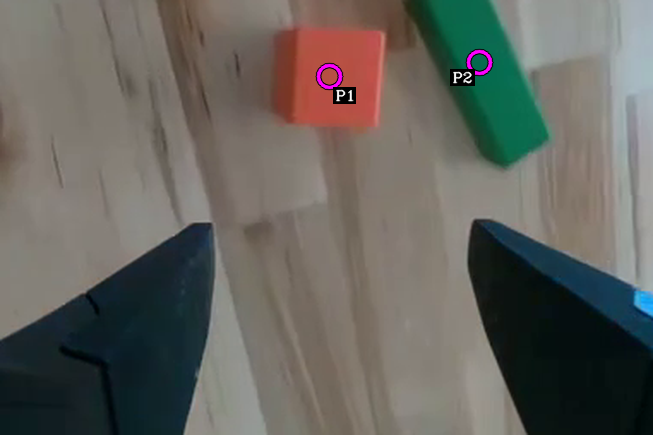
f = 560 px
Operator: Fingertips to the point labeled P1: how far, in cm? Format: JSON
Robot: {"result_cm": 7.7}
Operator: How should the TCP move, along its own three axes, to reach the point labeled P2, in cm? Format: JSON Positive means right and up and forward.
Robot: {"right_cm": 5.5, "up_cm": 1.4, "forward_cm": 10.4}
